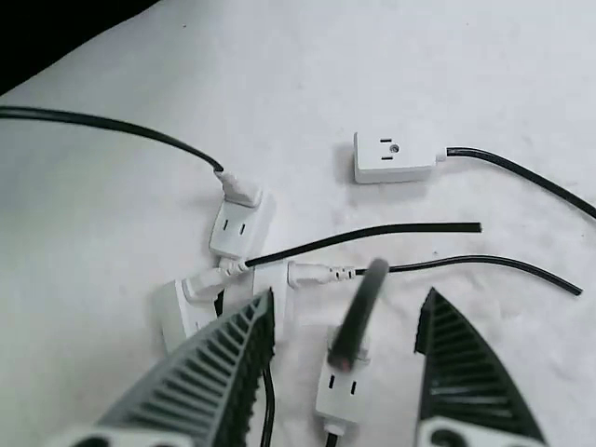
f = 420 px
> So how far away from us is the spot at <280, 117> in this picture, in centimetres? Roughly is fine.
27 centimetres
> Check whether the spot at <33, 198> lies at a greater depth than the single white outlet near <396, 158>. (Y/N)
Y
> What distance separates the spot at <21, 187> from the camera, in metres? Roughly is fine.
0.29 metres
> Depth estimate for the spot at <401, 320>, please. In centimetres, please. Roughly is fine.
23 centimetres
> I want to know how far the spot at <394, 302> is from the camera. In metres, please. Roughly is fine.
0.24 metres
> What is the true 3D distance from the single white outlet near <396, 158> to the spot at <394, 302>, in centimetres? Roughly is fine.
8 centimetres
